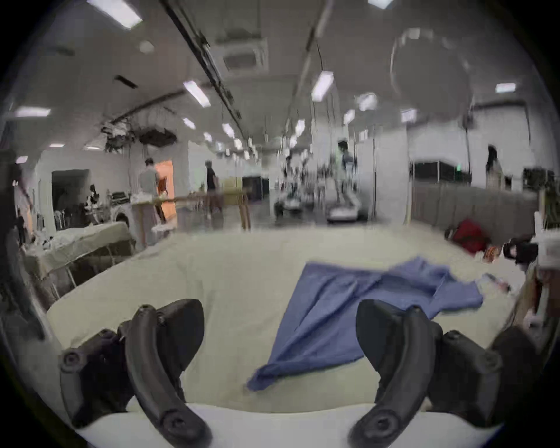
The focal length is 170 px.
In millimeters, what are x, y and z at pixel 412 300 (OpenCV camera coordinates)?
(371, 214, 335)

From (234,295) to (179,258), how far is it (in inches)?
17.72

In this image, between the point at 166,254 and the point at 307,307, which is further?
the point at 166,254

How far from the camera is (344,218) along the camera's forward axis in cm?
256.0

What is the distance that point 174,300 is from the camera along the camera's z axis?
40.0 centimetres

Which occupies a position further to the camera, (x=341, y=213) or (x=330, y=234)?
(x=341, y=213)

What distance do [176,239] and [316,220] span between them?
3033 mm

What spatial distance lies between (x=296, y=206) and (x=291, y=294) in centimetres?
359.1

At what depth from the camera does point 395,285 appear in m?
0.415

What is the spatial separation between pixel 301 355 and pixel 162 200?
2270 millimetres

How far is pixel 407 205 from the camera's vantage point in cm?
233.9

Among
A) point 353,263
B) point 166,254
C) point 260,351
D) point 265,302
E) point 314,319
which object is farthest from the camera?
point 166,254

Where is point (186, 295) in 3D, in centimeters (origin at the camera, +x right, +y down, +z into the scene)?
(-29.3, 22.0, 43.6)

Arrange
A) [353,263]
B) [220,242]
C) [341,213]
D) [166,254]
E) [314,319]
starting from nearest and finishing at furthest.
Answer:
1. [314,319]
2. [353,263]
3. [166,254]
4. [220,242]
5. [341,213]

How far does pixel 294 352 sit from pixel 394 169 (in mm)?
3385

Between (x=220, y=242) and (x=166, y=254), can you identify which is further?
(x=220, y=242)

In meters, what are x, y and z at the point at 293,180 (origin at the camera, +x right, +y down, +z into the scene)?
(0.326, -1.073, 3.941)

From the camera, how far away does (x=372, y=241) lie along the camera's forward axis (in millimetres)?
850

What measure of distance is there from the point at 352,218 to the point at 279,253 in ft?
7.038

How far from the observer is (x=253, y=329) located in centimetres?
32.4

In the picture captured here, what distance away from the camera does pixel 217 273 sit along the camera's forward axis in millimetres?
587

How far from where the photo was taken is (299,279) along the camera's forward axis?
52.5 cm

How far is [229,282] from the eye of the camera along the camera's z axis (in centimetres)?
52.4
